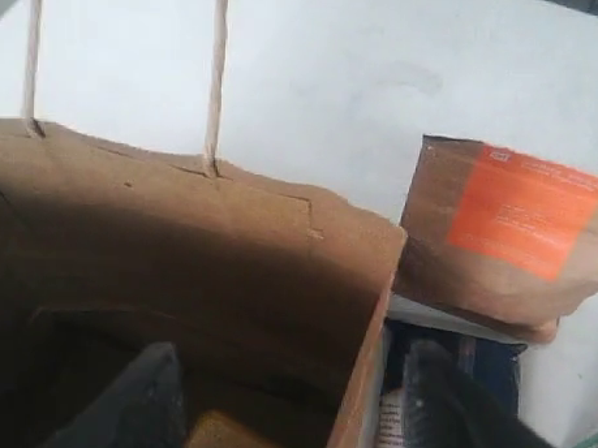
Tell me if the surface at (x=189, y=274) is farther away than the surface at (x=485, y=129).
no
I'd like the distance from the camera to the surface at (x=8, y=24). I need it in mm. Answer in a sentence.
The z-distance from the camera to the surface at (x=8, y=24) is 634 mm.
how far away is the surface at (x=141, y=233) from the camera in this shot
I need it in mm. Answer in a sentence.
Along the camera's viewing axis, the surface at (x=141, y=233) is 295 mm out.
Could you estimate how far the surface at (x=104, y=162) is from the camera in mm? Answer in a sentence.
The estimated depth of the surface at (x=104, y=162) from the camera is 246 mm.
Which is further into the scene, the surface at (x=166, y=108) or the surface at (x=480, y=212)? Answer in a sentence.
From the camera's viewpoint, the farther of the surface at (x=166, y=108) and the surface at (x=480, y=212) is the surface at (x=166, y=108).
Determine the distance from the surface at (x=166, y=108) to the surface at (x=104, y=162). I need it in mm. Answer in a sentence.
distance from the surface at (x=166, y=108) to the surface at (x=104, y=162) is roughly 340 mm
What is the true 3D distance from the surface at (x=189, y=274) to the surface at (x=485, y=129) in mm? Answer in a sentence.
distance from the surface at (x=189, y=274) to the surface at (x=485, y=129) is roughly 345 mm
